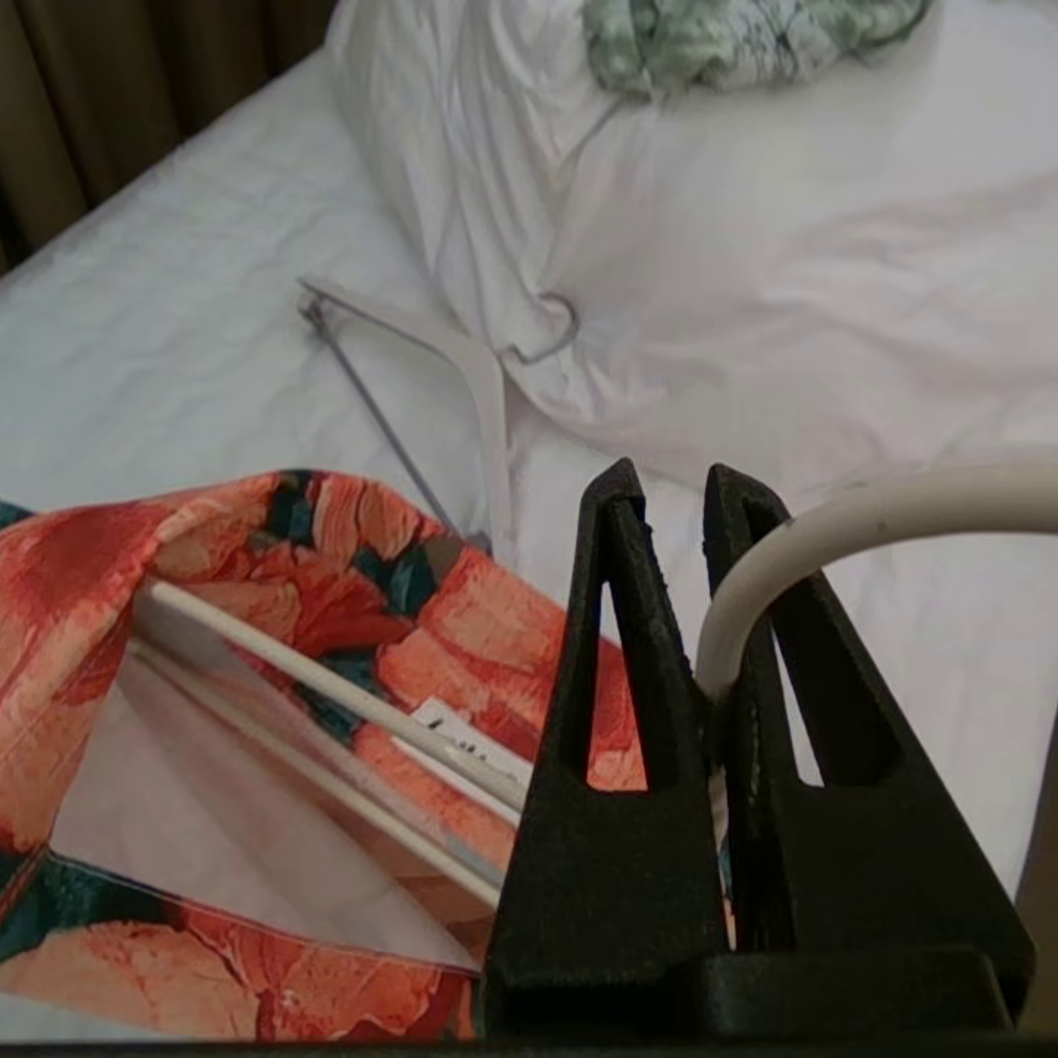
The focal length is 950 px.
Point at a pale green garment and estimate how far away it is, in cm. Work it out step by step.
Pixel: (672, 46)
Opposite edges: (588, 49), (877, 49)
Apparent size = 877 - 588 = 289 px
Real size ≈ 26.0 cm
Distance = focal length × real size / apparent size = 950 × 26.0 / 289 = 85.5 cm
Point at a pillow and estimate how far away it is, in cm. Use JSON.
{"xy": [900, 262], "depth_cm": 90.0}
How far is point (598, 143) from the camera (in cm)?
90.4
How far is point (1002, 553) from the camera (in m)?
1.026
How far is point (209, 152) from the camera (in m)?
1.160
